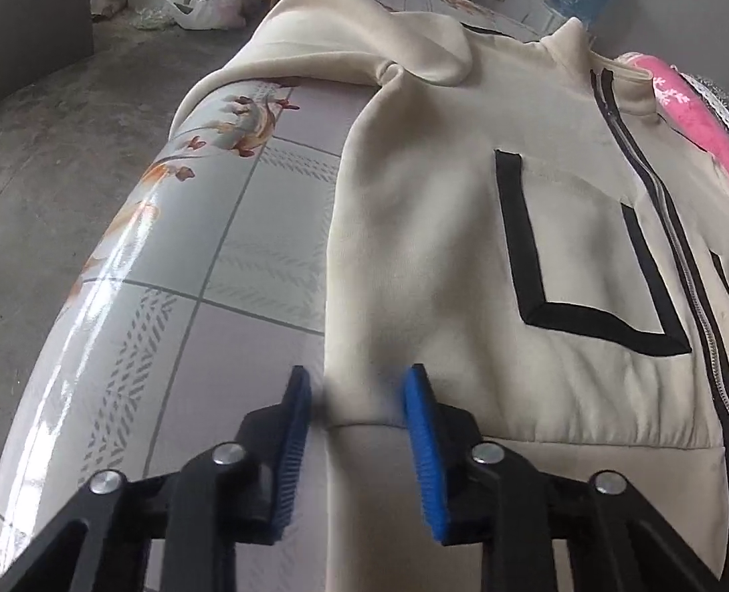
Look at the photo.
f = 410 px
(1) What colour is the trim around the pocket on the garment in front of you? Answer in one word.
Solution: Black
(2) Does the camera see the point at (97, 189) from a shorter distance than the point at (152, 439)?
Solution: No
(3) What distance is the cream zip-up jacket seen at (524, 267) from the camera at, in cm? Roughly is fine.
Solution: 18 cm
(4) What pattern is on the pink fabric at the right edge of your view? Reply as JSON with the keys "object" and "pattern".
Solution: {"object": "pink fabric", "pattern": "white floral print"}
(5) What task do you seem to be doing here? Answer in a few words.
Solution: Probably folding a jacket
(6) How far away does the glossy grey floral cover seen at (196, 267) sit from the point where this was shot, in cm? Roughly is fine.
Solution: 14 cm
